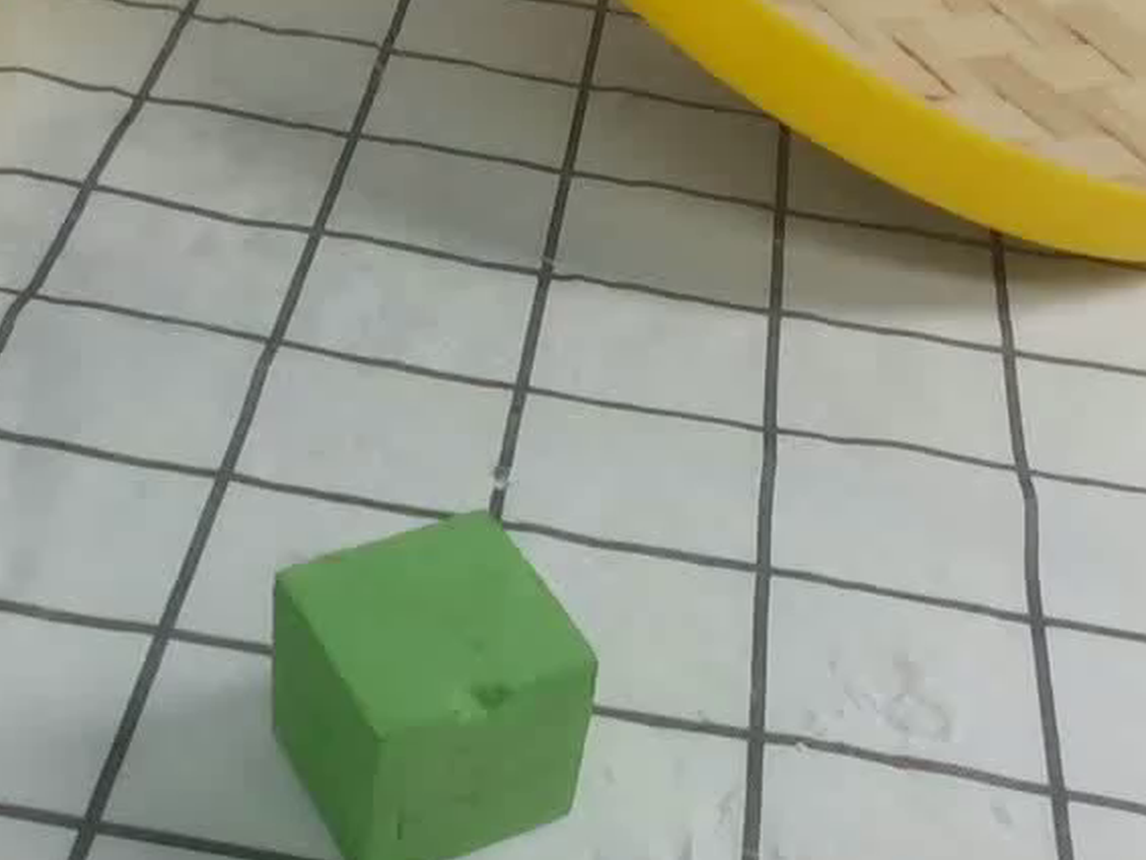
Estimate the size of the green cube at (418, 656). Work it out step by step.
Actual size ≈ 4.7 cm
Edge pixels: (374, 542), (493, 844)
Size in the image = √((493 - 374)² + (844 - 542)²) = 325 px
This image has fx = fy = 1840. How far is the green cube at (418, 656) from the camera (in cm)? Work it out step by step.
Depth = focal length × actual size / size in the image = 1840 × 4.7 / 325 = 26.6 cm
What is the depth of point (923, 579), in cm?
31.9
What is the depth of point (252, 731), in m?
0.278
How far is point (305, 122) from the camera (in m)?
0.407
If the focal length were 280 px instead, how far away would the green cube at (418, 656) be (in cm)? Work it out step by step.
Depth = focal length × actual size / size in the image = 280 × 4.7 / 325 = 4.0 cm
